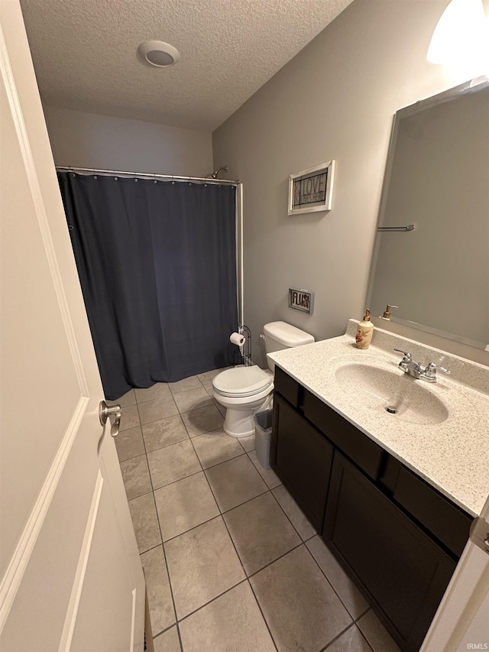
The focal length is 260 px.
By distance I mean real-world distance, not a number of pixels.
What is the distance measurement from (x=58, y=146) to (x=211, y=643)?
3.10m

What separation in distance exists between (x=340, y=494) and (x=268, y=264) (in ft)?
5.22

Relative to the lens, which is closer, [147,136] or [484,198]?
[484,198]

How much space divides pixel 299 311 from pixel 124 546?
151cm

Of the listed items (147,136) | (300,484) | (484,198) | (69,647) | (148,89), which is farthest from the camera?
(147,136)

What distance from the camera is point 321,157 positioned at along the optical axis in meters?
1.47

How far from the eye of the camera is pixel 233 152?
7.45 ft

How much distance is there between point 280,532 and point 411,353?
3.52 feet

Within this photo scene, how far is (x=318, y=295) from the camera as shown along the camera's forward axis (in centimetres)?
165

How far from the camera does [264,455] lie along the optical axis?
5.23 ft

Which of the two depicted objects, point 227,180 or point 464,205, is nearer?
point 464,205

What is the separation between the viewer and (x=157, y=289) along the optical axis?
2307 millimetres

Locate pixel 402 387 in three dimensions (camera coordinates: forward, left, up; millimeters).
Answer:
(1108, -671, -260)

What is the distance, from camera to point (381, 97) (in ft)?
3.78

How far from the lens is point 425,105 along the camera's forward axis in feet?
3.35

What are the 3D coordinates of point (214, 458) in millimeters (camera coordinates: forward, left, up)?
(1705, 197, -864)

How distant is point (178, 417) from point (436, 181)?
2.11 m

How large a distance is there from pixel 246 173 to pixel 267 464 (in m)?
2.19

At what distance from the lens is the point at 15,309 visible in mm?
373

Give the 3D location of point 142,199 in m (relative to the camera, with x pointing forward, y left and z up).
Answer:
(2.08, 0.81, 1.01)

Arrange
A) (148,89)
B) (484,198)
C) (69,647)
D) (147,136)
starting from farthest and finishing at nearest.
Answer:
(147,136)
(148,89)
(484,198)
(69,647)

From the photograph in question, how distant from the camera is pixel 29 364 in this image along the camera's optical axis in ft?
1.29

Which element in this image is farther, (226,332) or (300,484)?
(226,332)
